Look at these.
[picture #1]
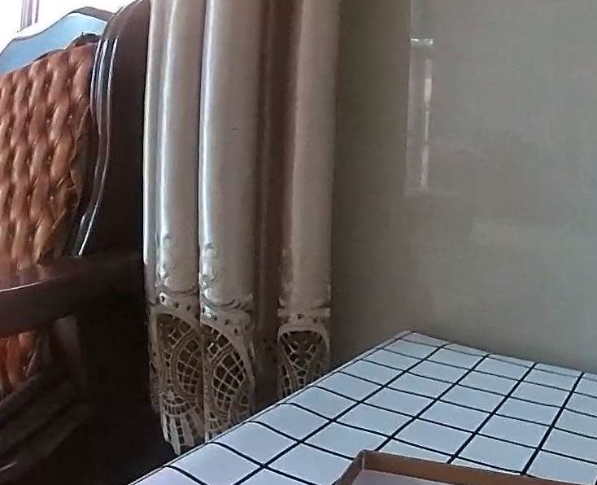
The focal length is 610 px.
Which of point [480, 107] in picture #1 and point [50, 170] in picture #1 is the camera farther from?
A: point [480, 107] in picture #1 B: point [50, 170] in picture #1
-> B
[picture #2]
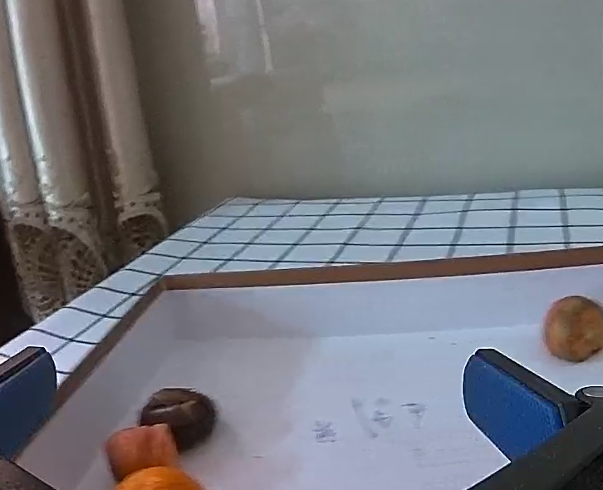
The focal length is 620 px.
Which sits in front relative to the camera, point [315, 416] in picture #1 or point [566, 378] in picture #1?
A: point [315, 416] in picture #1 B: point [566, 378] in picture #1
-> A
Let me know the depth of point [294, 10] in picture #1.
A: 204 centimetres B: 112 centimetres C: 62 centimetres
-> C
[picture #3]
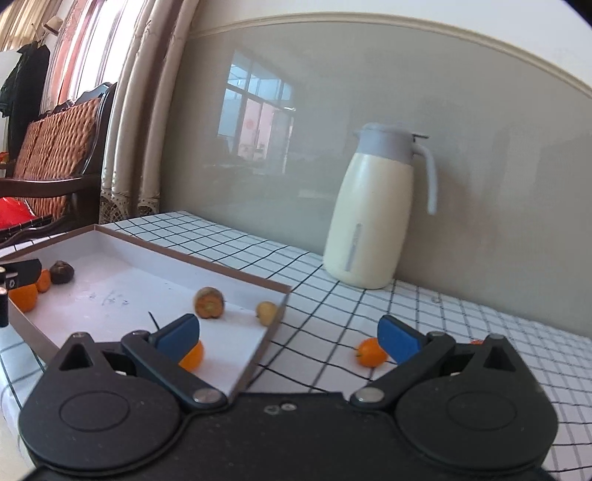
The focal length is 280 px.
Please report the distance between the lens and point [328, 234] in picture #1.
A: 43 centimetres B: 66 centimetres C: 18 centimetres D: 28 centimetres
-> B
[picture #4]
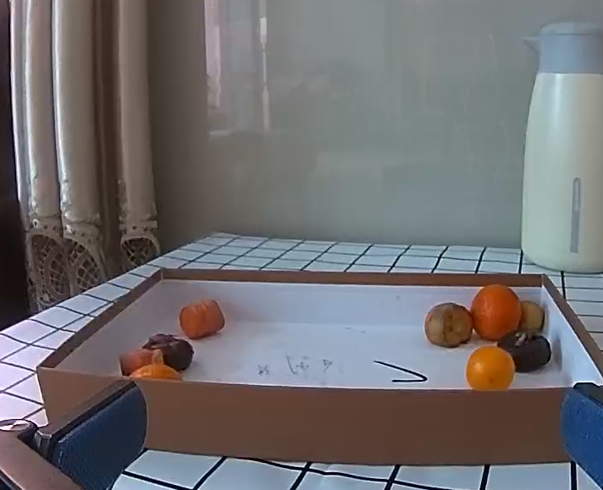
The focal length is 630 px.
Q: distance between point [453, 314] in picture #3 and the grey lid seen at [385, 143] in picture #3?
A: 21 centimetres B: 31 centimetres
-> B
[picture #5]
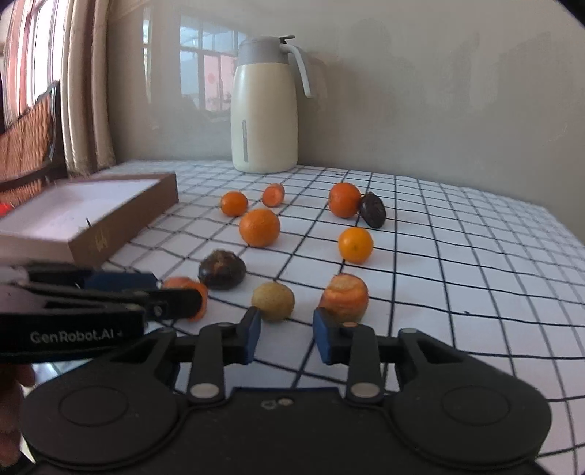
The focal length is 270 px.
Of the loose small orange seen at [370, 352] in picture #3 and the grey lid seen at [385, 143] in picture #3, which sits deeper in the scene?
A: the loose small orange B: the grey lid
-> B
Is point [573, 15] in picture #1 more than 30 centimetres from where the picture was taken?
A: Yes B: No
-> A
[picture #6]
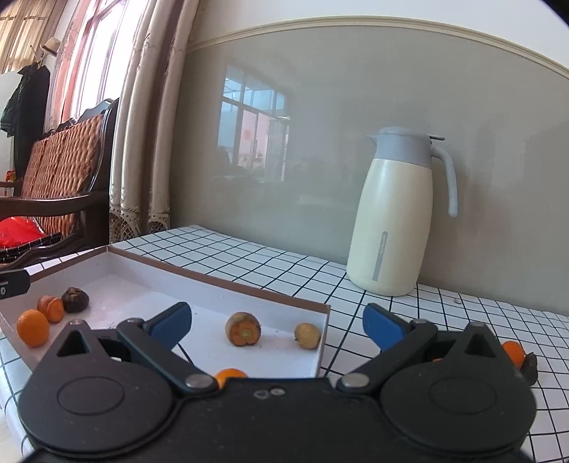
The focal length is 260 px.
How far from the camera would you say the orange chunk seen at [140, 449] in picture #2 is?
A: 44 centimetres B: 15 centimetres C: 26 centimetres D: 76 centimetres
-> C
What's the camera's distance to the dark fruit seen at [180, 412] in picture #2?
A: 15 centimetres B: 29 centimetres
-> B
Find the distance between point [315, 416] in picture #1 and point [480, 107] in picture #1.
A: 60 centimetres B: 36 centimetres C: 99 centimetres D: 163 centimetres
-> B
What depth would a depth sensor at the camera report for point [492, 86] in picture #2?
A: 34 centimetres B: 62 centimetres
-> B
